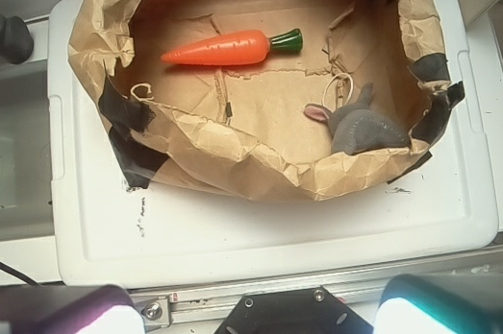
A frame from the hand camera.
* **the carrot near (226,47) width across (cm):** 3.0
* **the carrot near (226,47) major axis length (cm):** 12.8
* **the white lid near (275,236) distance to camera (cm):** 29.6
